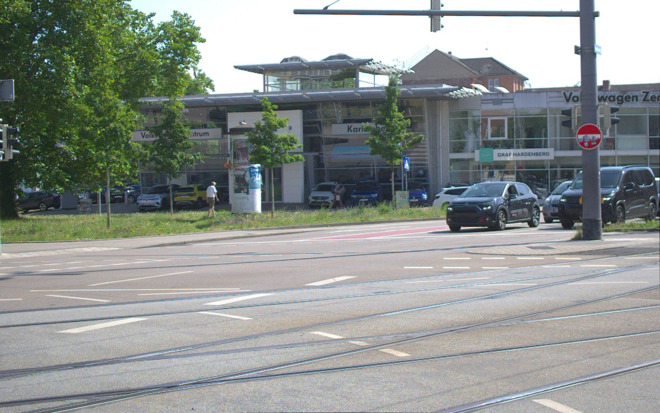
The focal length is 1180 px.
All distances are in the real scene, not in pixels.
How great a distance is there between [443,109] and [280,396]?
7056 centimetres

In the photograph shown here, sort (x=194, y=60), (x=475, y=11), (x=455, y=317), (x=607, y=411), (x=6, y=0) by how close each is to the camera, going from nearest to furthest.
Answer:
1. (x=607, y=411)
2. (x=455, y=317)
3. (x=475, y=11)
4. (x=6, y=0)
5. (x=194, y=60)

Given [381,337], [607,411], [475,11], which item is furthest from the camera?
[475,11]

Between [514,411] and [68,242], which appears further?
[68,242]

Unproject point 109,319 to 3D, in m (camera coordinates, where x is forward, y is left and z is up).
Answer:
(13.77, 2.56, -1.36)

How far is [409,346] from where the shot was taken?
1112 cm

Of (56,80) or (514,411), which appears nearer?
(514,411)

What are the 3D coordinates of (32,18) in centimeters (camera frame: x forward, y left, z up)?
(5127, 1286, 794)

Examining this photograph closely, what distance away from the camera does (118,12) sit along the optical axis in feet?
166

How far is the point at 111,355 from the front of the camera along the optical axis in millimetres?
10820

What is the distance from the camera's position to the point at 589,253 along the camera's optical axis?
23.6 metres

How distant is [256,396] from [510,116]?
6979 centimetres

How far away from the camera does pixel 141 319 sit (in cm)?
1375

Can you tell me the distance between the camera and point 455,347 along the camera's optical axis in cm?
1103

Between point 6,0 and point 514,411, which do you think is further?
point 6,0

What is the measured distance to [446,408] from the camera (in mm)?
8067

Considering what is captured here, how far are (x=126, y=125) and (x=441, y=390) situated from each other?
3199 centimetres

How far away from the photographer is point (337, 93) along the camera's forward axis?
247 feet

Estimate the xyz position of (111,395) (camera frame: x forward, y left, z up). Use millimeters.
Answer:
(8736, 1601, -1422)

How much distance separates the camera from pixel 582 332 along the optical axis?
468 inches

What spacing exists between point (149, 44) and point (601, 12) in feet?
101

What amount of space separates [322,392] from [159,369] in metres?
1.81

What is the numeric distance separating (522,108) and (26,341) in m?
68.4
